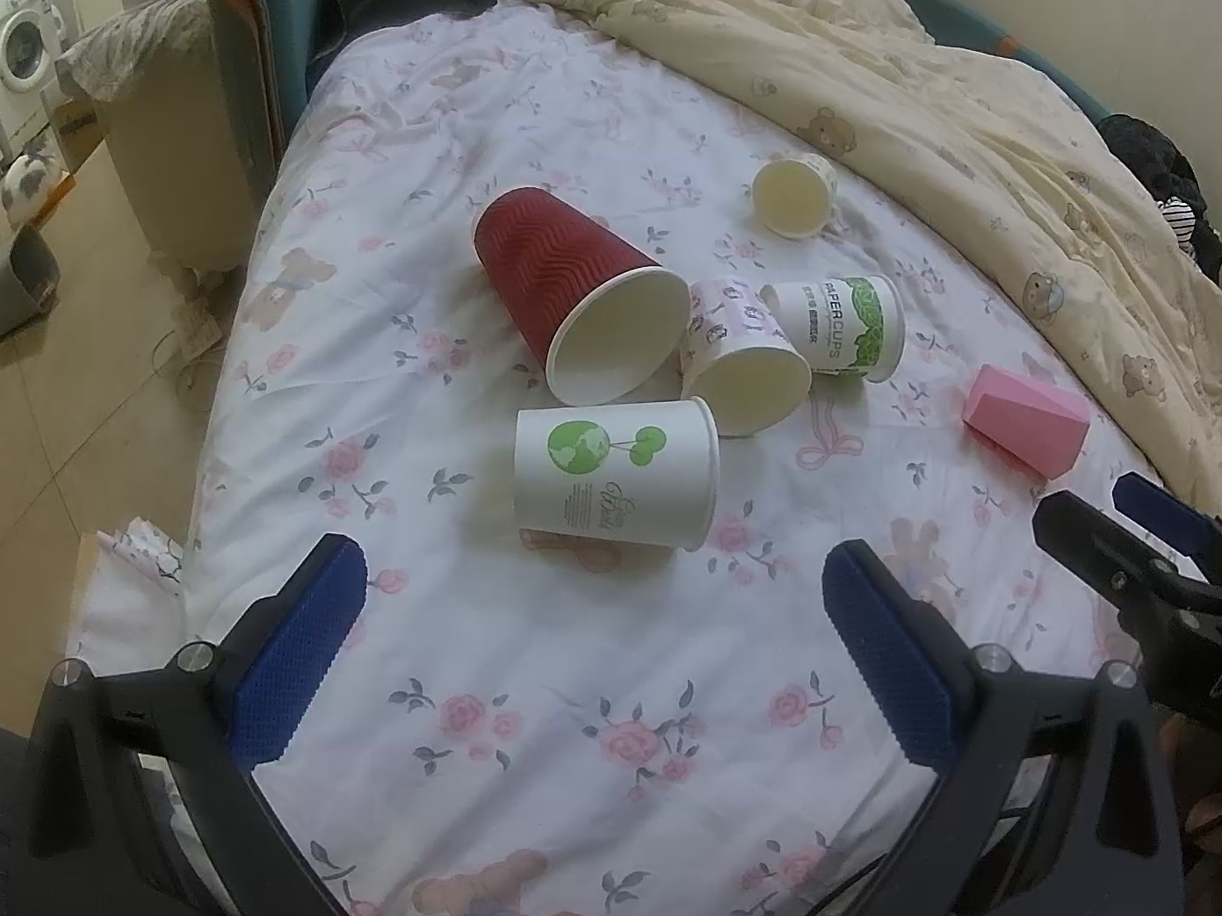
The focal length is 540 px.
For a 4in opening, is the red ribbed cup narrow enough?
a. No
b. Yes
b. Yes
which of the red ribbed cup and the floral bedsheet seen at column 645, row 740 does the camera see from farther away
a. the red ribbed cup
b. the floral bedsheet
a. the red ribbed cup
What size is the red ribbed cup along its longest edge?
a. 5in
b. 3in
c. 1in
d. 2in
a. 5in
